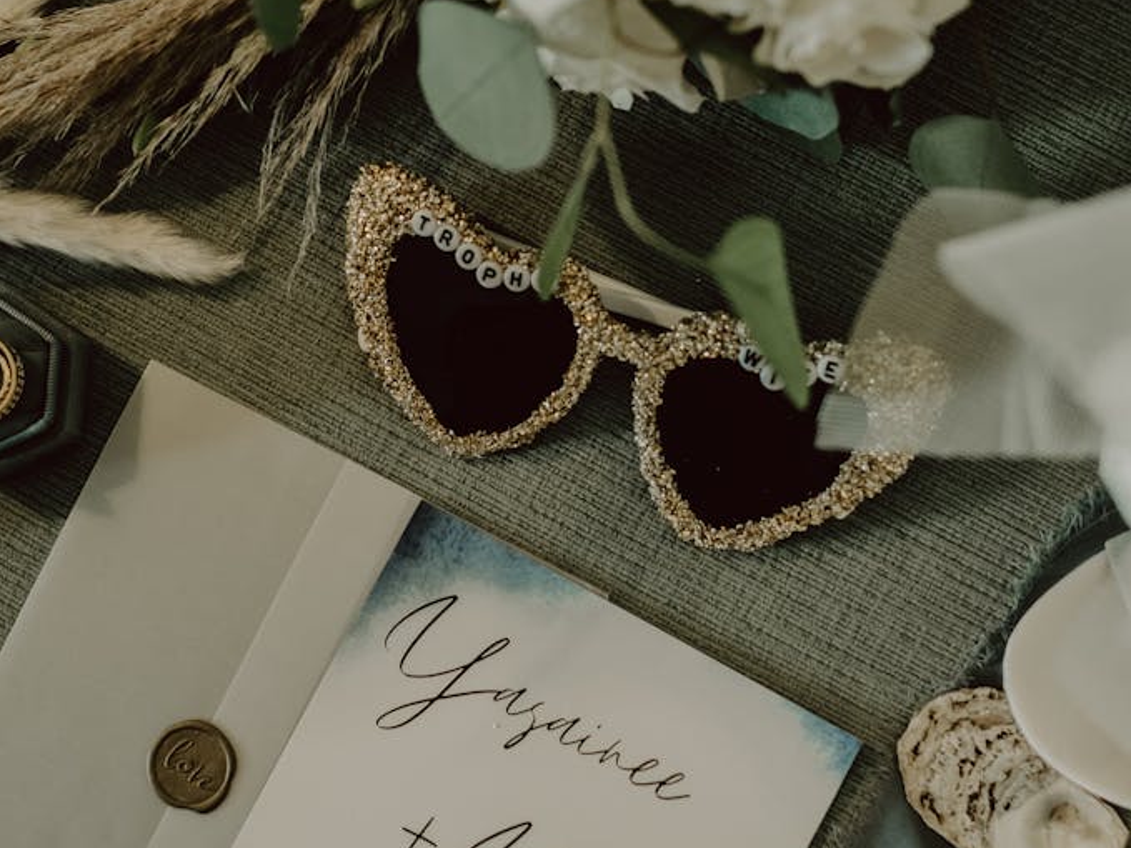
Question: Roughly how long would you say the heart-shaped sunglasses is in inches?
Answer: Approx. 5.7 inches.

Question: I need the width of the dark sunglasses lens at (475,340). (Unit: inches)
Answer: Approx. 2.0 inches.

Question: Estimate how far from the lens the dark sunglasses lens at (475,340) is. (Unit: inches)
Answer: Approx. 20.3 inches.

